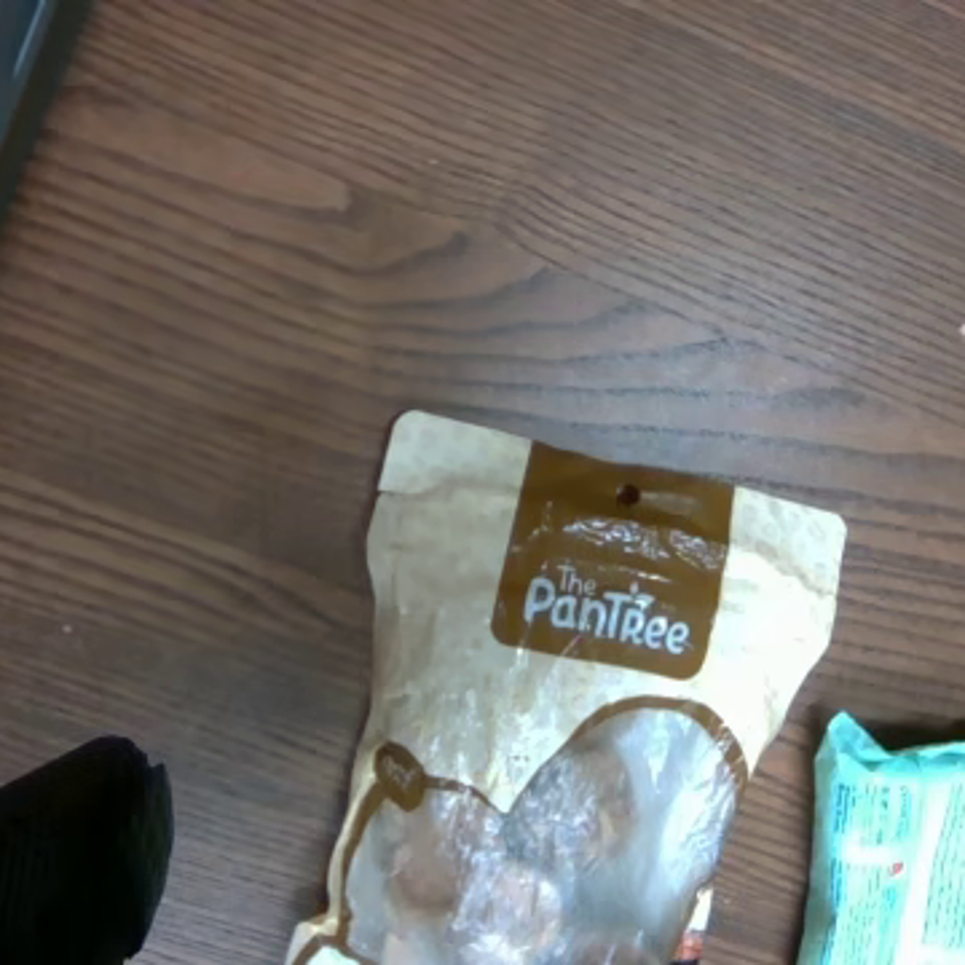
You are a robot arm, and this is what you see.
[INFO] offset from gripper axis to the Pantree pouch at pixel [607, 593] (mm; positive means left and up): -10, -77
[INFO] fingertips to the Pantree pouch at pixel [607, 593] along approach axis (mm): 157
